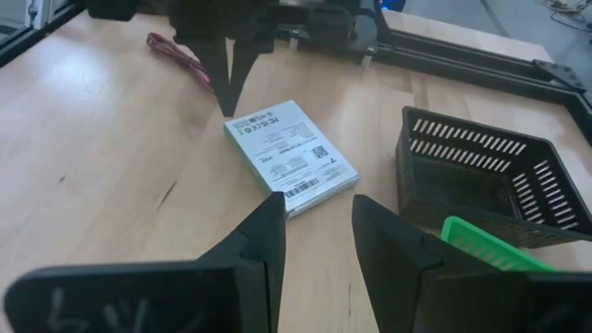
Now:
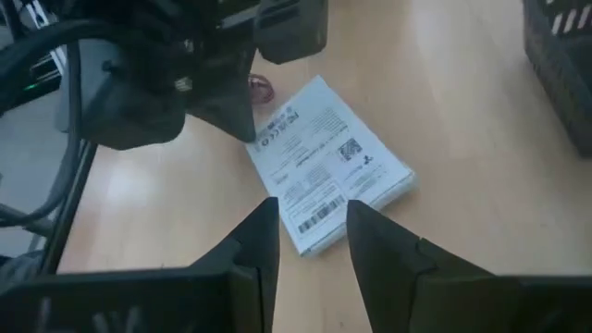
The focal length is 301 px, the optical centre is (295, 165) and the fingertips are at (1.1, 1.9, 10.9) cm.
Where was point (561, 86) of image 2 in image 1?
[404, 178]
